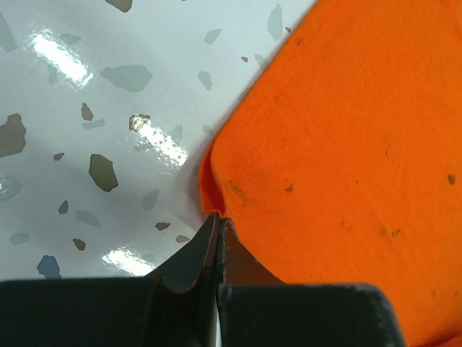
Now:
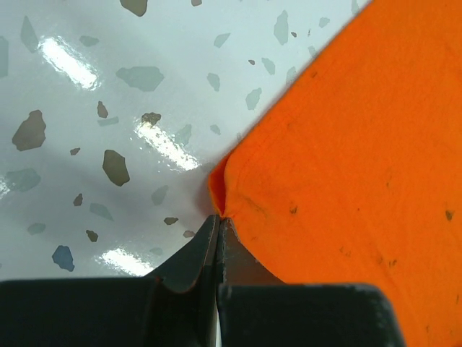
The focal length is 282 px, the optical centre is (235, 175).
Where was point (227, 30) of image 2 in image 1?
[218, 26]
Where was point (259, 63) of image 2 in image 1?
[252, 60]
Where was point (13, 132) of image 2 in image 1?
out of view
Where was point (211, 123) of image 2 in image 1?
[203, 123]
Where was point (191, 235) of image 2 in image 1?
[185, 239]
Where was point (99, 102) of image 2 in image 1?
[84, 104]
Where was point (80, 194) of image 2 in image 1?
[65, 201]
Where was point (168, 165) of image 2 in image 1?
[159, 168]
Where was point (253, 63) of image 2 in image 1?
[246, 60]
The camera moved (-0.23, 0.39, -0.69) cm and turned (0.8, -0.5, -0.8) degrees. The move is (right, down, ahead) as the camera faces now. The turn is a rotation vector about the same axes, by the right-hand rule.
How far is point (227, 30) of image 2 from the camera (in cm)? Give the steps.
Match in image 1: (218, 26)
Lens distortion: small
With the camera's turn undone = (218, 26) rotated by (-0.8, 0.5, 0.8) degrees = (223, 31)
Shift in x = 223 - 227 = -4 px, too small to triangulate
Estimated depth ~ 17.6 cm
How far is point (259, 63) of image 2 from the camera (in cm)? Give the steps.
Match in image 1: (252, 60)
Lens distortion: small
With the camera's turn undone = (252, 60) rotated by (-0.8, 0.5, 0.8) degrees = (256, 65)
Shift in x = 256 - 259 = -3 px, too small to triangulate
Estimated depth ~ 19.1 cm
